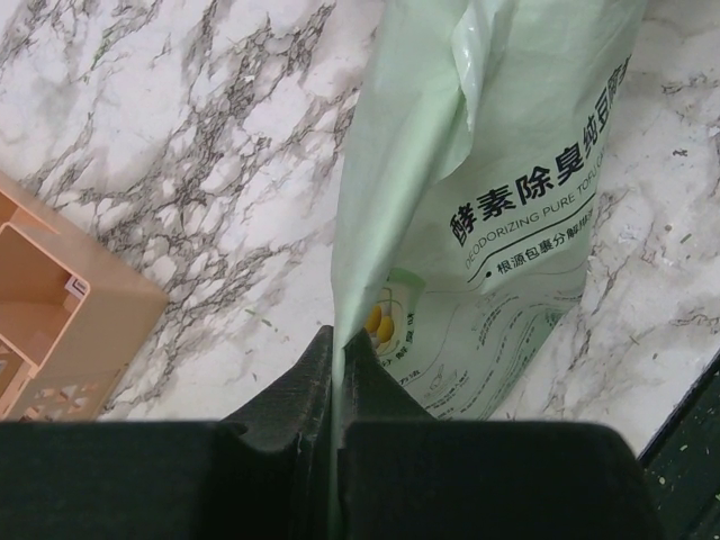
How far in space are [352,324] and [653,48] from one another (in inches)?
13.77

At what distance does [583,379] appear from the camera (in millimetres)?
325

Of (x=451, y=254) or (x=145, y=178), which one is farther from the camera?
(x=145, y=178)

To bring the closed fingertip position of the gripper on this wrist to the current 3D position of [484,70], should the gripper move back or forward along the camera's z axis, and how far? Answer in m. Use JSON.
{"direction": "back", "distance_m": 0.028}

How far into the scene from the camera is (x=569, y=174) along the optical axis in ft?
0.519

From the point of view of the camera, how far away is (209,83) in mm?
412

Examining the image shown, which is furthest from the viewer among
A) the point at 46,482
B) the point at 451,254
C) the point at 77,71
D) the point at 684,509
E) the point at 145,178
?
the point at 77,71

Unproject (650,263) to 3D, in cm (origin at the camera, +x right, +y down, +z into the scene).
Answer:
(19.8, -0.4, 32.6)

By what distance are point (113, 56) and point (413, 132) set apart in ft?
1.375

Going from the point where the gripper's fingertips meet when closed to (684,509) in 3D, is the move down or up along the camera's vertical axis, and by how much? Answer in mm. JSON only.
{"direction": "down", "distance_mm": 132}

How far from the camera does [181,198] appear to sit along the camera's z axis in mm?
403

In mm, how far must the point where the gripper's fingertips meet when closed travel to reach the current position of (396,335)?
25

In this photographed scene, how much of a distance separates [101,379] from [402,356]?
29.4 cm

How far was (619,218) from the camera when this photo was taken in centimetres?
33.3

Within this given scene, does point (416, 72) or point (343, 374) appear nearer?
point (343, 374)

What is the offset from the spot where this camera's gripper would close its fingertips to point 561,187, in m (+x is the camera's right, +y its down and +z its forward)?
(0.072, -0.048, 0.012)

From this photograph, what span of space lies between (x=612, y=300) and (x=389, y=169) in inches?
10.44

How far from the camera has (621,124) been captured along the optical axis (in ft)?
1.120

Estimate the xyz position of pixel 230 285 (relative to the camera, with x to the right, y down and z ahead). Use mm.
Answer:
(-102, 12, 385)

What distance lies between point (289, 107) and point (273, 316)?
168mm

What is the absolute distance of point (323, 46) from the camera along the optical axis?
395 mm

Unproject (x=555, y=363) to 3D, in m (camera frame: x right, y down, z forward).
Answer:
(0.134, 0.064, 0.330)

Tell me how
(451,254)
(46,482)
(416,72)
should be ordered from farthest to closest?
(451,254), (416,72), (46,482)

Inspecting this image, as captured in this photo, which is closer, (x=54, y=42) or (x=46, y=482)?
(x=46, y=482)

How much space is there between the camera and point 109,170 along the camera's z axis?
1.380 feet

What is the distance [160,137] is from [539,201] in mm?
352

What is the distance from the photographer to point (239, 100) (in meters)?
0.404
